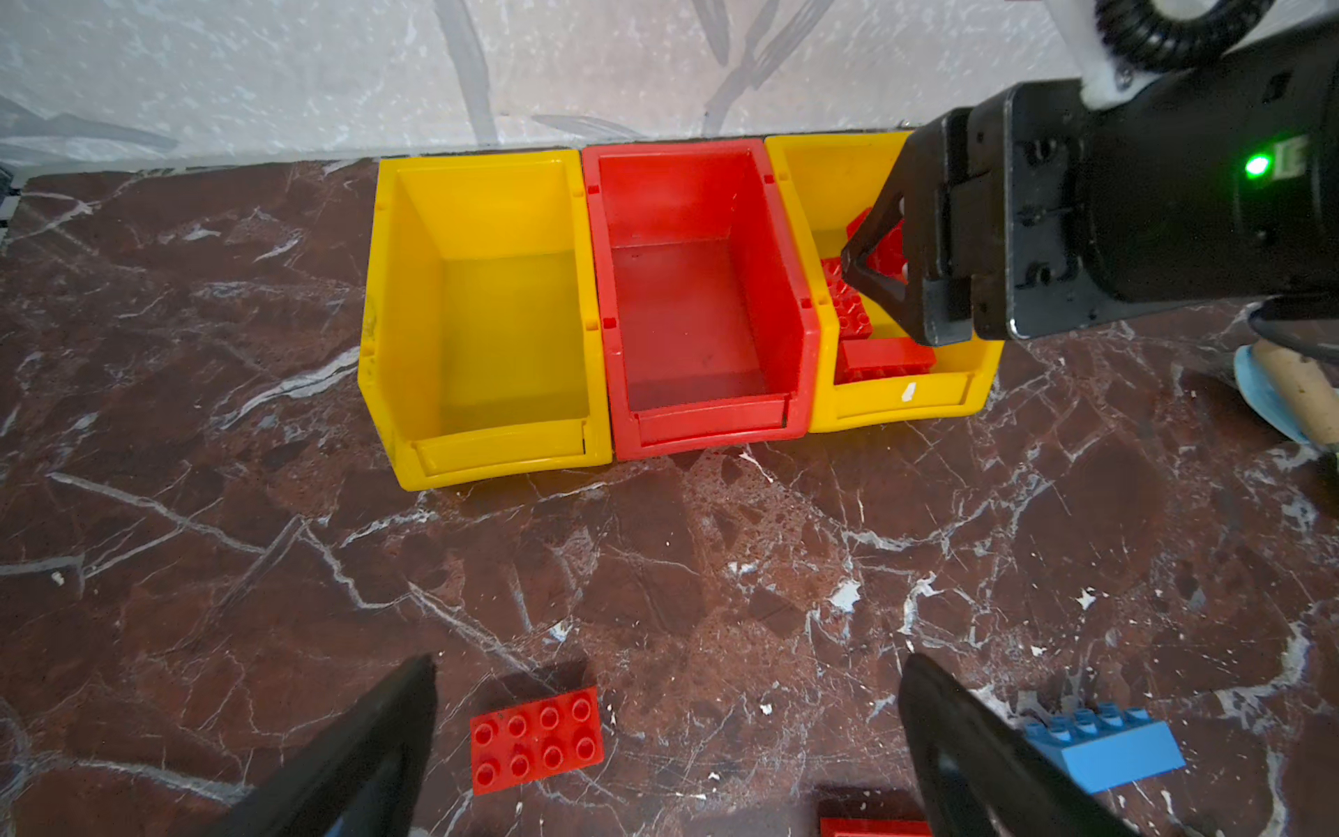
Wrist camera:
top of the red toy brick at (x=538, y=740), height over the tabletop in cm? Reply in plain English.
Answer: The top of the red toy brick at (x=538, y=740) is 2.3 cm above the tabletop.
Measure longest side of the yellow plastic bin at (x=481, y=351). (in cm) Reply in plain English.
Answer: Taking its longest dimension, the yellow plastic bin at (x=481, y=351) measures about 18.2 cm.
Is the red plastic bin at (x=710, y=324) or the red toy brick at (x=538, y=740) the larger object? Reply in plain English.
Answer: Between the red toy brick at (x=538, y=740) and the red plastic bin at (x=710, y=324), the physically larger object is the red plastic bin.
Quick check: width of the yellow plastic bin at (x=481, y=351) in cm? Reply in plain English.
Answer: Edge to edge, the yellow plastic bin at (x=481, y=351) spans 12.1 cm.
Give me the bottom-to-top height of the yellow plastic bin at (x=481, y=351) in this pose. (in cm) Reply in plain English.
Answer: As it sits, the yellow plastic bin at (x=481, y=351) is 7.9 cm tall.
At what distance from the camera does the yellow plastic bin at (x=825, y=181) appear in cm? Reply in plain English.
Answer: The picture puts the yellow plastic bin at (x=825, y=181) at a depth of 34.0 cm.
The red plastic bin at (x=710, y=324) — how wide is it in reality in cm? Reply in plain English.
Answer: The width of the red plastic bin at (x=710, y=324) is 11.8 cm.
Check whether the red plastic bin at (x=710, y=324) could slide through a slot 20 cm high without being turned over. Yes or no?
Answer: yes
